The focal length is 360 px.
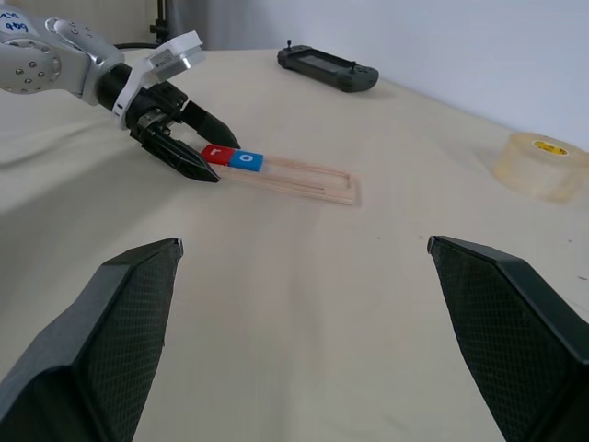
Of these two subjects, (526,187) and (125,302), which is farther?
(526,187)

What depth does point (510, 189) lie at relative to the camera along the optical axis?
1.390ft

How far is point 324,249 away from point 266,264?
5.1 cm

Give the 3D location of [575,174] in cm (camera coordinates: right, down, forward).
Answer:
(31.5, -5.1, 39.5)

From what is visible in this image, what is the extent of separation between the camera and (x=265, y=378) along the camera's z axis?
19.5cm

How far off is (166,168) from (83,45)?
131 mm

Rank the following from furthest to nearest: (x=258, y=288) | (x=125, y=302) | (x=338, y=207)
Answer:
(x=338, y=207) → (x=258, y=288) → (x=125, y=302)

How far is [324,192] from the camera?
1.182ft

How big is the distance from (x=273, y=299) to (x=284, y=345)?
0.116 ft

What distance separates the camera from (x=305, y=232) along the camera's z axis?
30.6 cm

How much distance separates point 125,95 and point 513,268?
1.132 feet

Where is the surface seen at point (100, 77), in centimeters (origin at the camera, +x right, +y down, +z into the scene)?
(-17.8, -13.5, 33.9)

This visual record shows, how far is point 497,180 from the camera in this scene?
439 millimetres

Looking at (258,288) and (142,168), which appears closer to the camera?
(258,288)

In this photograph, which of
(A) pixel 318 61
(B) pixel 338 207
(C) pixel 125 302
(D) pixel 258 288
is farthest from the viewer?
(A) pixel 318 61

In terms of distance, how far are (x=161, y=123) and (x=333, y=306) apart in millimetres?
233

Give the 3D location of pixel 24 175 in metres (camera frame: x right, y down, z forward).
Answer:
(-0.243, -0.041, 0.328)

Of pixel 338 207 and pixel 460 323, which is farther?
pixel 338 207

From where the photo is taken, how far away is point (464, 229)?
341 mm

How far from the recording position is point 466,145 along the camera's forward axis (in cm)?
51.8

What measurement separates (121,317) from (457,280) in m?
0.075

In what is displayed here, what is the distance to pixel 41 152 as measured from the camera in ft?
1.201

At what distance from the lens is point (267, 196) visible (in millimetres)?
344
